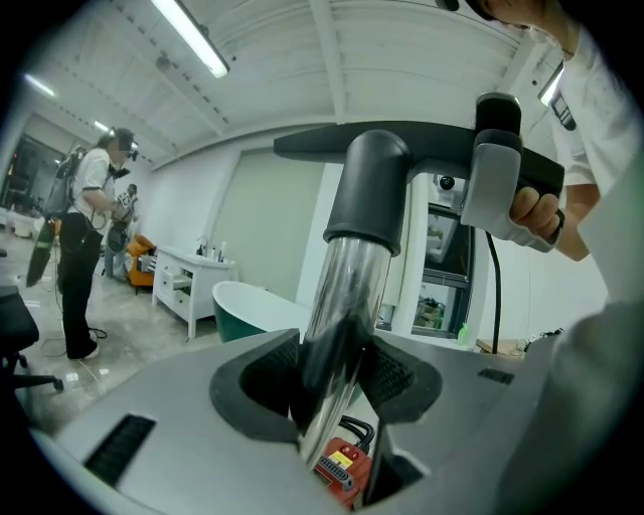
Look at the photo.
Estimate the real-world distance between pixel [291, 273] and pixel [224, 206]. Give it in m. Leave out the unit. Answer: 1.51
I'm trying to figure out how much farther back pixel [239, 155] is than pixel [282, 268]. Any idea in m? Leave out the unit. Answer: 0.41
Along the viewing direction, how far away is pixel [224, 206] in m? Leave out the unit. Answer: 2.00
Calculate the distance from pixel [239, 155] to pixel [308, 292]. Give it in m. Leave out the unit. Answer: 2.50
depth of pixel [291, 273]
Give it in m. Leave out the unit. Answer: 1.67
